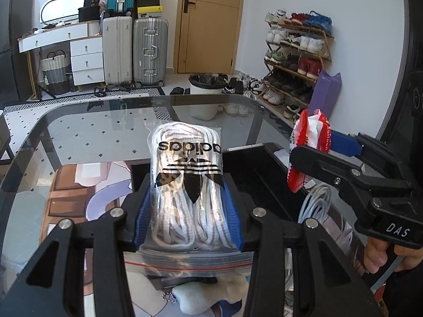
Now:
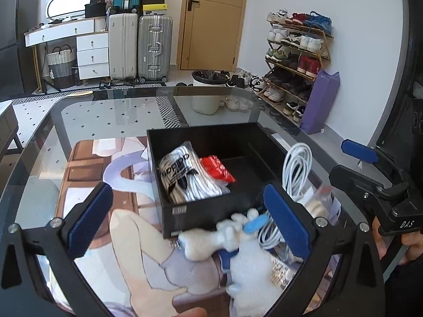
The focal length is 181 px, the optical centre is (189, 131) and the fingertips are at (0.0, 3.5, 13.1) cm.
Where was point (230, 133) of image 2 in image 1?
[232, 157]
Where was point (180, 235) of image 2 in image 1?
[174, 289]
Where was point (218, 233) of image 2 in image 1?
[219, 286]
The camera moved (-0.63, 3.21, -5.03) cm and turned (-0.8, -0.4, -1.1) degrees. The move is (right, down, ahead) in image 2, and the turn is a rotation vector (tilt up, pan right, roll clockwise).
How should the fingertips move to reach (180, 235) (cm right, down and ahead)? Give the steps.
Same point in image 1: (174, 289)
Lens distortion: too large to triangulate
Estimated depth: about 17.1 cm
Right of the camera: about -1.0 cm
Down from the camera: about 11.3 cm
Offset = (right, down, depth) - fingertips = (-1.0, 11.3, 17.1) - (0.0, 3.5, 13.1) = (-1.0, 7.8, 4.0) cm
Would the fingertips close on that exact spot? no
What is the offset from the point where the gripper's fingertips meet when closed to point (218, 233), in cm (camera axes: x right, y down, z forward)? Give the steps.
Same point in image 1: (219, 286)
Lens distortion: too large to triangulate
Estimated depth: about 17.1 cm
Right of the camera: about 3.2 cm
Down from the camera: about 11.1 cm
Offset = (right, down, depth) - fingertips = (3.2, 11.1, 17.1) - (0.0, 3.5, 13.1) = (3.2, 7.6, 4.0) cm
Would the fingertips close on that exact spot? no
